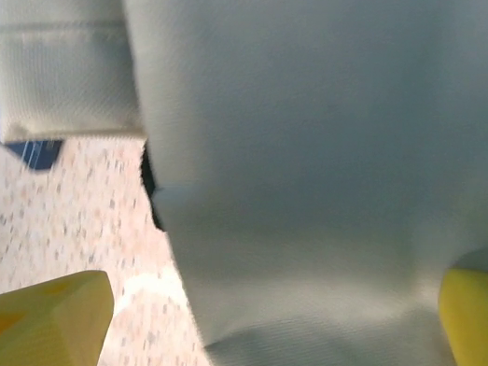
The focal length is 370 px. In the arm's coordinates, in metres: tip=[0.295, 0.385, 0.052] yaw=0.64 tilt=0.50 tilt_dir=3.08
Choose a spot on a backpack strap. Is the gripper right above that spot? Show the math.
Backpack strap: at (62, 45)
Spot straight below the gripper: (275, 287)
Error right in the picture ≈ -0.048 m
Error up in the picture ≈ 0.062 m
Picture right, in the arm's axes = (cos(yaw), sin(yaw)) = (cos(0.64), sin(0.64)) = (0.802, 0.597)
Picture up, in the arm's axes = (-sin(yaw), cos(yaw)) = (-0.597, 0.802)
Move = error right * picture right + error up * picture up = -0.048 * (0.802, 0.597) + 0.062 * (-0.597, 0.802) = (-0.076, 0.021) m
New position = tip + move = (0.295, 0.385) + (-0.076, 0.021) = (0.219, 0.406) m
Distance to move = sqrt((-0.076)^2 + 0.021^2) = 0.079 m
Lined up (within 0.02 m)? 0.079 >= 0.02, so no
